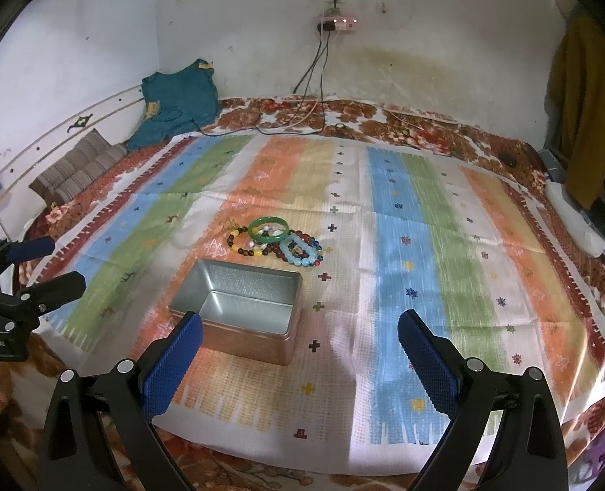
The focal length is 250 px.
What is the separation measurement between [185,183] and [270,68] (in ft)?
2.59

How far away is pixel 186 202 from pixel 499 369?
0.67 meters

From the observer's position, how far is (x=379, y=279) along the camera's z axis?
36.5 centimetres

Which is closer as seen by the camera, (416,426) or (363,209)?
(416,426)

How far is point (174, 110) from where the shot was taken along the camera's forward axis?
85.2cm

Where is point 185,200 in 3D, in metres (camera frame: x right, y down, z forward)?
(-0.265, -0.103, 0.506)

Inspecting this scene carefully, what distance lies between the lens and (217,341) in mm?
256

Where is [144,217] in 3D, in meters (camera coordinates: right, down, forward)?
(-0.355, -0.064, 0.467)

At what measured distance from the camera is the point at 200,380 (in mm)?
236

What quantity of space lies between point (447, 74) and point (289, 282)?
1136 mm

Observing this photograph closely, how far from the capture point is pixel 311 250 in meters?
0.40

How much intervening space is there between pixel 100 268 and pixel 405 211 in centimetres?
63.4

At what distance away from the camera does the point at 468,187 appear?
606mm

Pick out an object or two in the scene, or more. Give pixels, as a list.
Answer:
- green bangle (268, 229)
- light blue bead bracelet (301, 256)

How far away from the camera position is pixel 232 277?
317 mm

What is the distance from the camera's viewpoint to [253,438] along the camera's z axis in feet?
0.62

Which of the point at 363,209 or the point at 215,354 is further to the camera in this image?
the point at 363,209

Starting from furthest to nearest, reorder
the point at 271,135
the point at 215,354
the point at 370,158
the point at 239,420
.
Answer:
the point at 271,135 > the point at 370,158 > the point at 215,354 > the point at 239,420
